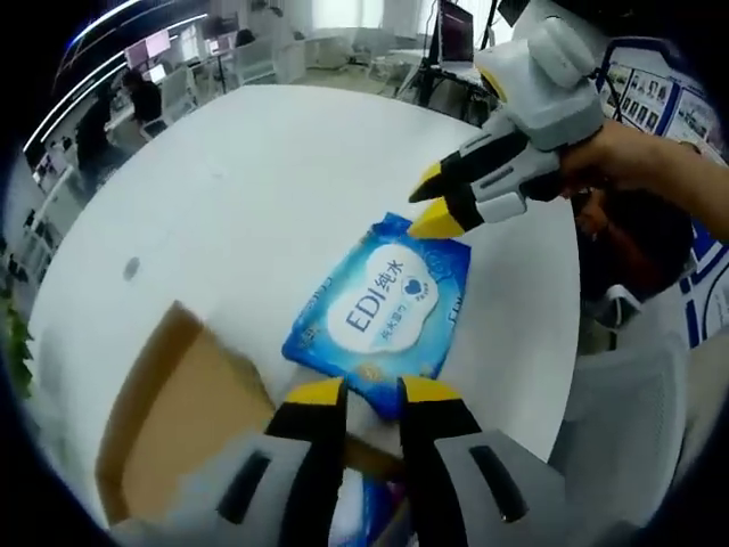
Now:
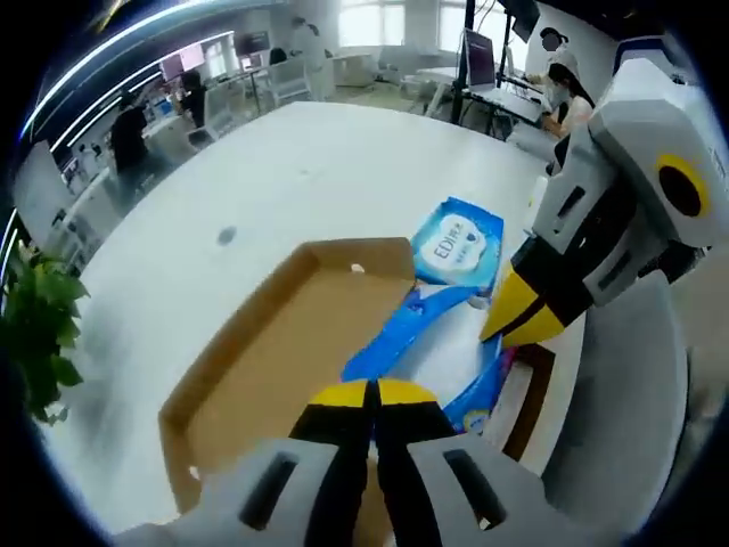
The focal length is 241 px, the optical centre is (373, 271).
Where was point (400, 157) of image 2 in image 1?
[337, 150]
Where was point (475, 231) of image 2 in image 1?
[422, 274]
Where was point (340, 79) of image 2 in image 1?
[311, 61]
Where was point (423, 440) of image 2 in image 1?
on the gripper
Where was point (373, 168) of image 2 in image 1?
[297, 166]
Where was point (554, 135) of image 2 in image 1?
hidden
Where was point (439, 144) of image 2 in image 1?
[393, 130]
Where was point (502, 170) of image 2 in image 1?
hidden
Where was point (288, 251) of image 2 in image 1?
[179, 297]
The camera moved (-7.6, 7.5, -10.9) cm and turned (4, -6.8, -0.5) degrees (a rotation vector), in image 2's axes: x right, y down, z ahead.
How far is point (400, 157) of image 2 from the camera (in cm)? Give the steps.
In image 1: (337, 150)
Lens distortion: too large to triangulate
Depth ≈ 49.9 cm
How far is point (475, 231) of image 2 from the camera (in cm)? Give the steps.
In image 1: (422, 274)
Lens distortion: too large to triangulate
Depth ≈ 31.8 cm
